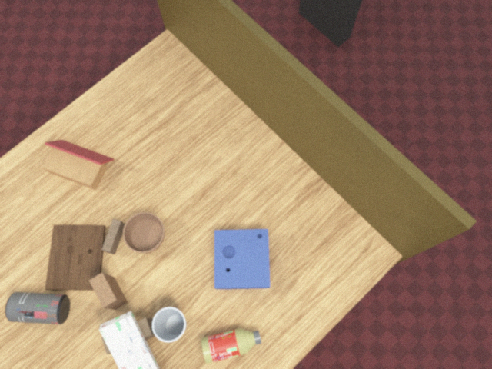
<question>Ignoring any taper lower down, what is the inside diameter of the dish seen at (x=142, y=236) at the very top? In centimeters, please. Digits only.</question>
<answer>9.1</answer>
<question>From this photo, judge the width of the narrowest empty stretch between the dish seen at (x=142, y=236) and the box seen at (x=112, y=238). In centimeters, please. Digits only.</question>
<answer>1.1</answer>
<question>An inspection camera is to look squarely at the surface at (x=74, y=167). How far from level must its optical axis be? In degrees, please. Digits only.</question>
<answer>90</answer>
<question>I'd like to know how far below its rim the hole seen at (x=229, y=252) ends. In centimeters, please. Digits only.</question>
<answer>1.1</answer>
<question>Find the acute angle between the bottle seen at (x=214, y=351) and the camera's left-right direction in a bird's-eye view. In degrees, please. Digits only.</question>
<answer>14</answer>
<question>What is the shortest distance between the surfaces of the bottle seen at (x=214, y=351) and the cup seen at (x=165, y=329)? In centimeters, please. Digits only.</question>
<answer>4.0</answer>
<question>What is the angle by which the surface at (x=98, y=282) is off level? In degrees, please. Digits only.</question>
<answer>0</answer>
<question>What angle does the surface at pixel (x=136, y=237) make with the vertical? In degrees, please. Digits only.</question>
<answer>90</answer>
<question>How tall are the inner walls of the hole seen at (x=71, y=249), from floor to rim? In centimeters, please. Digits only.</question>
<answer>0.6</answer>
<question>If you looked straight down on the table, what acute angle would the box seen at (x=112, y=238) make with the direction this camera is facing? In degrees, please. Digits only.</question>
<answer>19</answer>
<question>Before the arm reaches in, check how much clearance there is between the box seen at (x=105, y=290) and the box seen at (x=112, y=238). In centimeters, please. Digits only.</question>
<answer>5.3</answer>
